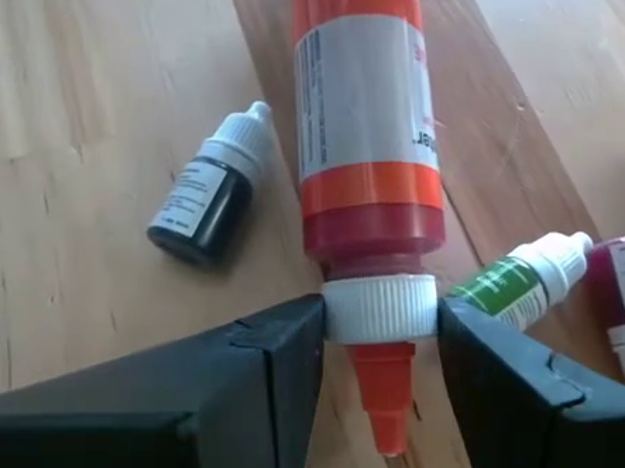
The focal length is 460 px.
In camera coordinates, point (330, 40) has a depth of 103 millimeters.
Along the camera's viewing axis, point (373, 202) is 95 millimeters out.
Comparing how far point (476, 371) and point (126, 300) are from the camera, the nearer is point (476, 371).
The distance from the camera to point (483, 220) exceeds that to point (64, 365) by 22 millimeters.
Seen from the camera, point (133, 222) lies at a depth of 125 millimeters.
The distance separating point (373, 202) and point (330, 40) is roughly 39 millimeters.
